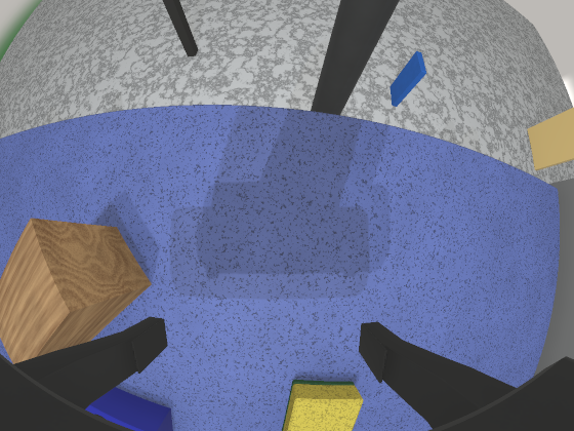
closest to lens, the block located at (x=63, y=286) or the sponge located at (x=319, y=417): the block
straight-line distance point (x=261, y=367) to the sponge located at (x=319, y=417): 6.3 cm
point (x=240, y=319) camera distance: 17.5 cm
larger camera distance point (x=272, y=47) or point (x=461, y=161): point (x=272, y=47)
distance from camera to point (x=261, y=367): 17.1 cm
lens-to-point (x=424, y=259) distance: 18.6 cm
